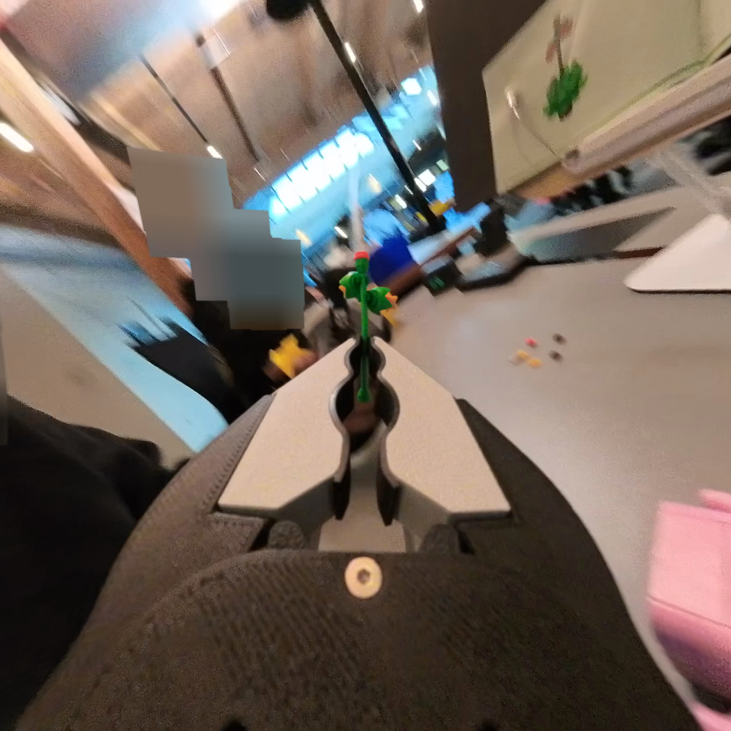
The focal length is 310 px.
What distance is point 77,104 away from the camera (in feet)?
6.03

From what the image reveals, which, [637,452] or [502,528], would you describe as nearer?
[502,528]

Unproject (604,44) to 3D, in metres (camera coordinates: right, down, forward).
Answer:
(0.152, -0.204, 0.194)

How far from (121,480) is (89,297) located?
203.92 inches

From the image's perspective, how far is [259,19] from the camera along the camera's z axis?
10.078 ft

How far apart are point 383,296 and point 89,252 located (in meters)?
6.22

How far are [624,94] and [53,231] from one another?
598.7 cm

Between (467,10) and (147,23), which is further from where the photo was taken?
(147,23)

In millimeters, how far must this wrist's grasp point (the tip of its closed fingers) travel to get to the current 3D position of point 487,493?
99

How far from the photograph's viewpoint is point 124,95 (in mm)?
3117

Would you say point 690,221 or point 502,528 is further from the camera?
point 690,221

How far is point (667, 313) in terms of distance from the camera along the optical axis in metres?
0.24

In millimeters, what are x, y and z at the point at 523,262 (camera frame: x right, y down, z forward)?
(259, -168, 501)

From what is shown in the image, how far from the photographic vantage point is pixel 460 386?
1.100ft

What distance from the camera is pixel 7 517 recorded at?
0.25m

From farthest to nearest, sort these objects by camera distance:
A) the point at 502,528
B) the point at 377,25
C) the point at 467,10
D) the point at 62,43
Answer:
the point at 377,25, the point at 62,43, the point at 467,10, the point at 502,528

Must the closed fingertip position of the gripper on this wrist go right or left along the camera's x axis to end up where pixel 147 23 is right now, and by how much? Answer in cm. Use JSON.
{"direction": "left", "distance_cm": 120.7}

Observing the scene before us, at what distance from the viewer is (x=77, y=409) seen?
3.47 metres

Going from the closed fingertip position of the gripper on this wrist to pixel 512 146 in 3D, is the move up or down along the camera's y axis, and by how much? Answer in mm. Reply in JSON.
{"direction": "up", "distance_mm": 176}

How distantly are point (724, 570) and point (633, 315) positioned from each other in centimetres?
23.4

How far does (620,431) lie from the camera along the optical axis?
186 millimetres

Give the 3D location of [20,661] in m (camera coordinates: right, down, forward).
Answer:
(-0.241, 0.207, 0.214)

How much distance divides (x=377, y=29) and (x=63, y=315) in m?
5.80

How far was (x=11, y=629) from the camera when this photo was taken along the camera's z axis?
219 mm

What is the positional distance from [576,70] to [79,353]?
476.8 centimetres

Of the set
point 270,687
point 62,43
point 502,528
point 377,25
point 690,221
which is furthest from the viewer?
point 377,25

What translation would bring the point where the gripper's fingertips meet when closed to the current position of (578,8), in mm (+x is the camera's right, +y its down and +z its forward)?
(141, -221, 50)
